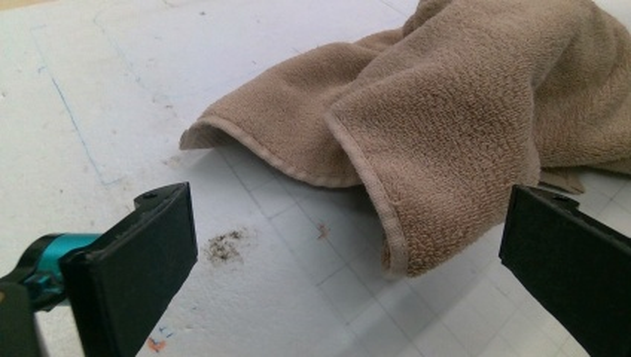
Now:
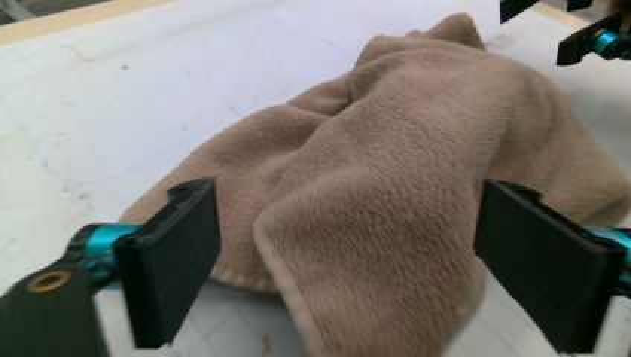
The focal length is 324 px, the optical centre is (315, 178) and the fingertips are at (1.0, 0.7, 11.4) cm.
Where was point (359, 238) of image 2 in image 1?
[420, 118]
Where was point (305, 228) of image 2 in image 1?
[372, 109]
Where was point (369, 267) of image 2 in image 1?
[429, 143]
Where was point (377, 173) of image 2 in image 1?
[441, 64]
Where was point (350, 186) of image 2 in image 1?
[416, 75]
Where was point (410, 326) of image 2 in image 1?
[463, 190]
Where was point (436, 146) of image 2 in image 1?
[500, 43]
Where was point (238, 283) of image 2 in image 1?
[301, 177]
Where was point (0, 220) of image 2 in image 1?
[106, 117]
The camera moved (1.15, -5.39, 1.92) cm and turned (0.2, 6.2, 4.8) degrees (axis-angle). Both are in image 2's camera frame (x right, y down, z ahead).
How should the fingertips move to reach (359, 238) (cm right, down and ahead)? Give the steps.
Same point in image 1: (420, 118)
Lens distortion: small
With the camera's turn undone = (420, 118) rotated by (-0.2, -6.2, -4.8) degrees = (377, 114)
Disparity in y = 114 − 238 = -124 px
Pixels from centre = 114 − 178 = -64 px
Depth = (focal length × move down − pixels from centre × move ahead) ÷ disparity = (324 × (-5.39) − (-64) × 1.92) ÷ (-124) = (-1746.36 − (-122.88)) ÷ (-124) = -1623.48 ÷ (-124) = 13.1 cm
Right of the camera = (x − centre x) × depth ÷ focal length = (359 − 315) × 13.1 ÷ 324 = 1.8 cm
Down from the camera = (y − centre y) × depth ÷ focal length = (238 − 178) × 13.1 ÷ 324 = 2.4 cm
From the fingertips = (right, down, depth) − fingertips = (1.8, 2.4, 13.1) − (1.0, 0.7, 11.4) = (0.8, 1.7, 1.7) cm
Is that point where the fingertips would close? no
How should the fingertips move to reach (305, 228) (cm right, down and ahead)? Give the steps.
Same point in image 1: (372, 109)
Lens distortion: small
With the camera's turn undone = (372, 109) rotated by (-0.2, -6.2, -4.8) degrees = (331, 108)
Disparity in y = 108 − 228 = -120 px
Pixels from centre = 108 − 178 = -70 px
Depth = (focal length × move down − pixels from centre × move ahead) ÷ disparity = (324 × (-5.39) − (-70) × 1.92) ÷ (-120) = (-1746.36 − (-134.4)) ÷ (-120) = -1611.96 ÷ (-120) = 13.4 cm
Right of the camera = (x − centre x) × depth ÷ focal length = (305 − 315) × 13.4 ÷ 324 = -0.4 cm
Down from the camera = (y − centre y) × depth ÷ focal length = (228 − 178) × 13.4 ÷ 324 = 2.1 cm
From the fingertips = (right, down, depth) − fingertips = (-0.4, 2.1, 13.4) − (1.0, 0.7, 11.4) = (-1.4, 1.4, 2.0) cm
Is that point where the fingertips would close? no
